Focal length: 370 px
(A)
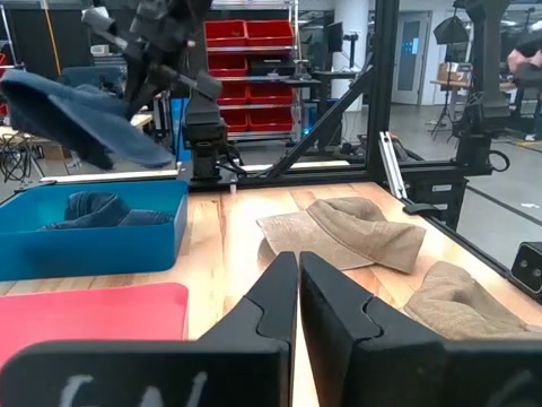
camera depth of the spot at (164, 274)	47 centimetres
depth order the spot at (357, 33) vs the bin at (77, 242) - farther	the spot at (357, 33)
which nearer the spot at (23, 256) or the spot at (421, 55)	the spot at (23, 256)
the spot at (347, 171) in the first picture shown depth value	87 centimetres
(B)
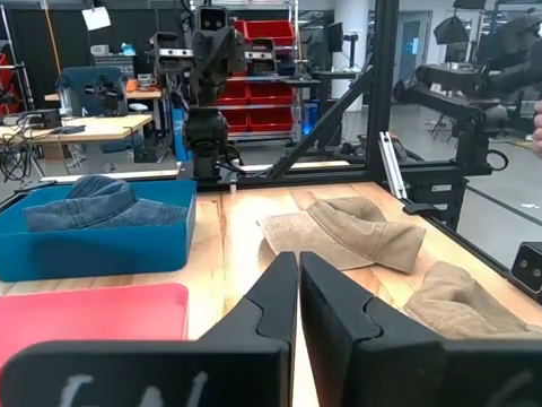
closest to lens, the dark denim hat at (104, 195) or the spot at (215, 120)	the dark denim hat at (104, 195)
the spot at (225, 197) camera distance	75 centimetres
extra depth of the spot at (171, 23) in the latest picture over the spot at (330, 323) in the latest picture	347 centimetres
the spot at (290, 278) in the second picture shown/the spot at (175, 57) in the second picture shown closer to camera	the spot at (290, 278) in the second picture shown
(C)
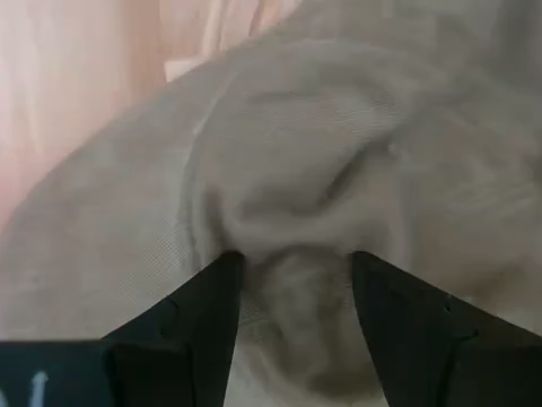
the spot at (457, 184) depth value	14 centimetres
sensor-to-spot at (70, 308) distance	13 centimetres
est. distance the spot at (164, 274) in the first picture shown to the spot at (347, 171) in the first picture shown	53 centimetres
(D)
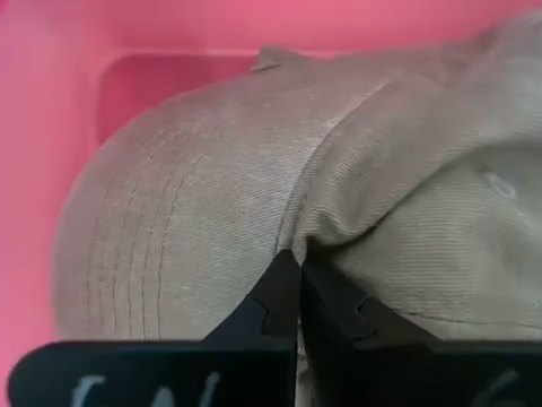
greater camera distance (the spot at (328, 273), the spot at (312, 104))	the spot at (312, 104)
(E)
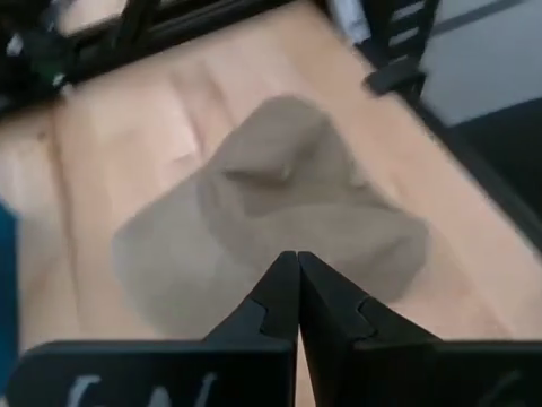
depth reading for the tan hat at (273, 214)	26 centimetres
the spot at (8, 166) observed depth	39 centimetres
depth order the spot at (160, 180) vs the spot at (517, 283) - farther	the spot at (160, 180)
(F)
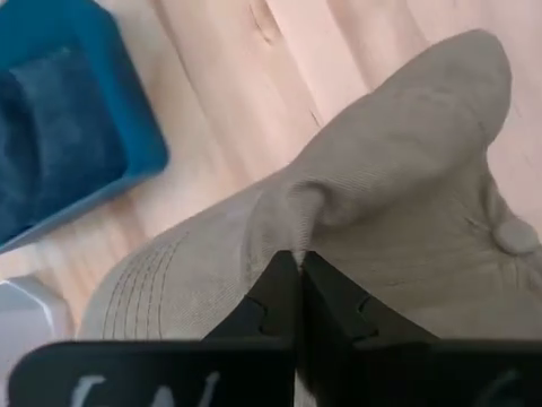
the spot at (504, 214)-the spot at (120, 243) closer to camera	the spot at (504, 214)
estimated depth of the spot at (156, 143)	34 centimetres
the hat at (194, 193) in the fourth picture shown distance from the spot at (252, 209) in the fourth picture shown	2 centimetres
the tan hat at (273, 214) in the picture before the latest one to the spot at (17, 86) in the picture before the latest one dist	36 centimetres
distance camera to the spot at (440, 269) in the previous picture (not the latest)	28 centimetres
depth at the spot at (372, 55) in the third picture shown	13 centimetres
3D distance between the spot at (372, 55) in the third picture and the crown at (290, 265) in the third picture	8 centimetres
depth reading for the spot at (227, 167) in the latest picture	34 centimetres
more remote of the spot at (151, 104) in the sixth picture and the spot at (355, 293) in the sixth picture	the spot at (151, 104) in the sixth picture
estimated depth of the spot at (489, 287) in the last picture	24 centimetres
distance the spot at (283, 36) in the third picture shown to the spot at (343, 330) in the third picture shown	11 centimetres
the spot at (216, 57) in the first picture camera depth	361 centimetres
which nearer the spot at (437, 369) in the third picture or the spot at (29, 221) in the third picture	the spot at (437, 369) in the third picture
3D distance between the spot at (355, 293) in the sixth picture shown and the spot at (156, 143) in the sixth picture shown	30 centimetres
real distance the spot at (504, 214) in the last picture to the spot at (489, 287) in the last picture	6 centimetres
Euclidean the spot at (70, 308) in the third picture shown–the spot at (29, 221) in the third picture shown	4 centimetres
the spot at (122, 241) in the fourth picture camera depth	12 centimetres
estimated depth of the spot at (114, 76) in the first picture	248 centimetres
